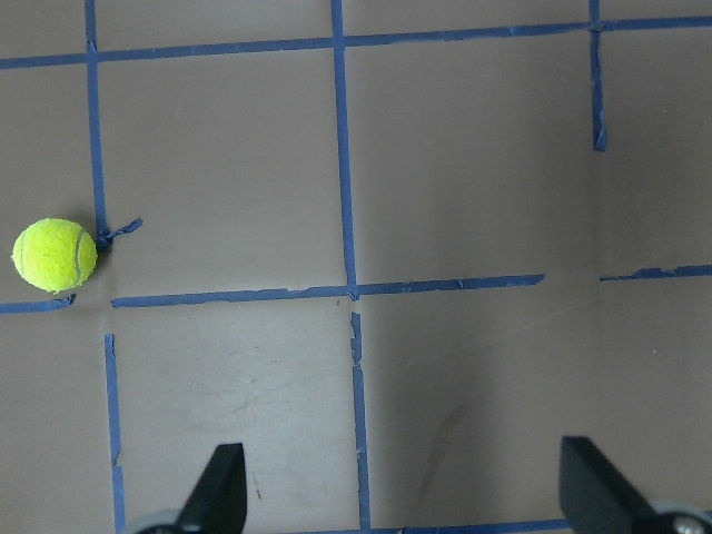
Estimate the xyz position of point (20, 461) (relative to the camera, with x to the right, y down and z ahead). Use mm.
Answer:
(-335, 192, 504)

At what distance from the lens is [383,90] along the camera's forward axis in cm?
49.2

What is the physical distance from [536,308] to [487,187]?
0.13m

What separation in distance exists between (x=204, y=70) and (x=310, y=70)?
0.10m

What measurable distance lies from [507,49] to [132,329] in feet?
1.48

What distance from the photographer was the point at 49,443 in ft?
1.65

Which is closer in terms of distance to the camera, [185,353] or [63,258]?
[63,258]

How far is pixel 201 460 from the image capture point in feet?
1.65

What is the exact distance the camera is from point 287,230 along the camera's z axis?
49.6cm

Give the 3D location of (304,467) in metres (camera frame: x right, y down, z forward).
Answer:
(-0.055, 0.196, 0.501)

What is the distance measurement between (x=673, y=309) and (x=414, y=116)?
310mm

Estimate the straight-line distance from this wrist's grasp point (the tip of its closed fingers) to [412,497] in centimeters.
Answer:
38.0

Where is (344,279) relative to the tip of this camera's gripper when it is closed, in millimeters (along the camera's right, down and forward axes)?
(-28, -45, 336)

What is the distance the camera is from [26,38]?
0.50 m

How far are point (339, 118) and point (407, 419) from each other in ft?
0.98

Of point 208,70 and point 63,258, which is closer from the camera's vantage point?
point 63,258

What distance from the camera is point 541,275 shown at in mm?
494

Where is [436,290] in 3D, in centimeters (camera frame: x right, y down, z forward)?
(7.3, 2.4, 49.6)

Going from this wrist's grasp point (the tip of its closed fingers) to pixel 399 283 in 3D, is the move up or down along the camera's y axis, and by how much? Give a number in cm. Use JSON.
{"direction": "up", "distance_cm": 4.2}

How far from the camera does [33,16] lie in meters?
0.49

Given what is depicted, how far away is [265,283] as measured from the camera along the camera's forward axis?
498 millimetres

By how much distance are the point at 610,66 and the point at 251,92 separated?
0.34 metres

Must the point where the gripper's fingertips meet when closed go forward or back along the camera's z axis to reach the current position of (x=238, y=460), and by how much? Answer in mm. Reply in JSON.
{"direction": "back", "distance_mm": 22}

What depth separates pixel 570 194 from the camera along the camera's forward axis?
0.49 metres
